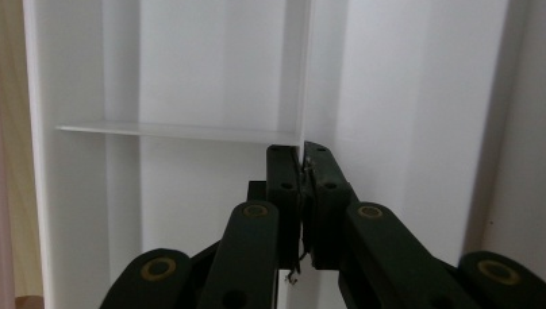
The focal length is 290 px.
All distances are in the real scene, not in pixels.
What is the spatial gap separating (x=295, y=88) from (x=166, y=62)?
0.062 m

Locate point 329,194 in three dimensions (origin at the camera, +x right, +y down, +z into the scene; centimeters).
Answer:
(1.5, 1.1, 7.7)

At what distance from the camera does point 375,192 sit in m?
0.143

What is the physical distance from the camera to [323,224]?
79 mm

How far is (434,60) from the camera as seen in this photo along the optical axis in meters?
0.131

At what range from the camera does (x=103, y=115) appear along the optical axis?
133 millimetres

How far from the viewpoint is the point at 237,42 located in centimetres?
13.5

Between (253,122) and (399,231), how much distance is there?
0.082 meters

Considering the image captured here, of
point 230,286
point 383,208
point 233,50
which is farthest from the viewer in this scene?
point 233,50

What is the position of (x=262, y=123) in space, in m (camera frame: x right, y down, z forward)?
(-0.005, -0.014, 0.132)

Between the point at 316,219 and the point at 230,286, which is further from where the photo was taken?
the point at 316,219

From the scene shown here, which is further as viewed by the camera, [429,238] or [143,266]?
[429,238]

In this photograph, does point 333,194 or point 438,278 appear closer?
point 438,278

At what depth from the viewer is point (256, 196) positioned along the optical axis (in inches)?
3.57

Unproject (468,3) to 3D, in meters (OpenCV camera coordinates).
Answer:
(0.085, -0.066, 0.127)

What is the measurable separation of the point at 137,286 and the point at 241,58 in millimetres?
109

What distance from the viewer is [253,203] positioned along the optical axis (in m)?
0.076

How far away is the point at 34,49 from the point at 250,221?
91 millimetres

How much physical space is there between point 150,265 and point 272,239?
25 mm

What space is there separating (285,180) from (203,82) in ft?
0.255

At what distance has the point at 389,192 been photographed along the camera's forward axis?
14.2 centimetres

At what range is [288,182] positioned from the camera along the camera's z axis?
8.3 cm

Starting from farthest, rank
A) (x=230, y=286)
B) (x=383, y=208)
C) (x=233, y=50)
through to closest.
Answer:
(x=233, y=50) → (x=383, y=208) → (x=230, y=286)
